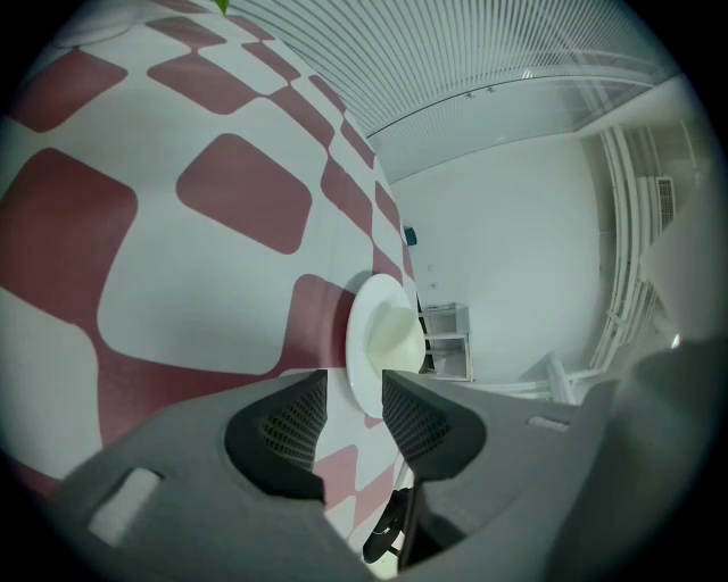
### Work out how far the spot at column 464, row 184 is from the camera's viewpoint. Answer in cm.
155.4

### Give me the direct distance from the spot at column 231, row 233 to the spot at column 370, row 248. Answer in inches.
5.5

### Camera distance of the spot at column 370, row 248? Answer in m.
0.191

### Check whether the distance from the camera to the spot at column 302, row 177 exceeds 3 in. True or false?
true

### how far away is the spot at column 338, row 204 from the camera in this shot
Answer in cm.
15.6

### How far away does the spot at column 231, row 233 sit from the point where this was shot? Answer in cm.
7.6

